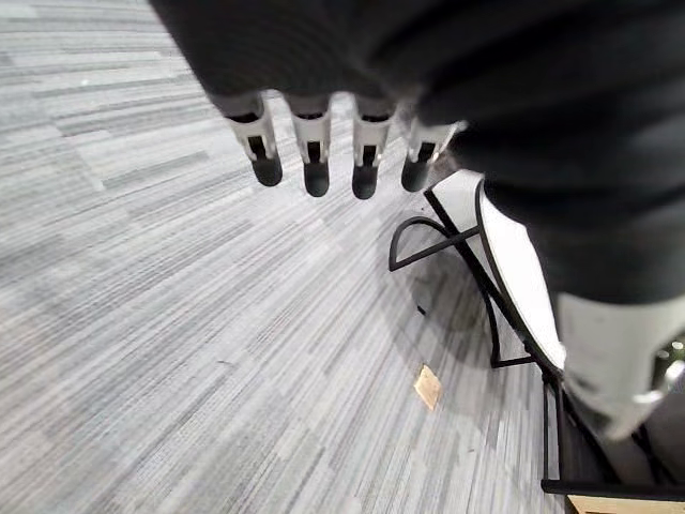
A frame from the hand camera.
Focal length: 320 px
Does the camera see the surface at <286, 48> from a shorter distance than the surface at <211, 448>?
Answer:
yes
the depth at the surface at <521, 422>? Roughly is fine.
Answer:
1247 millimetres
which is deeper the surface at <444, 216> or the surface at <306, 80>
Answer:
the surface at <444, 216>
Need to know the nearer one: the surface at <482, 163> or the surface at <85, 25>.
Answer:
the surface at <482, 163>
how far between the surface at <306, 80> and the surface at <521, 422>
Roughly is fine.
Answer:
1493 millimetres
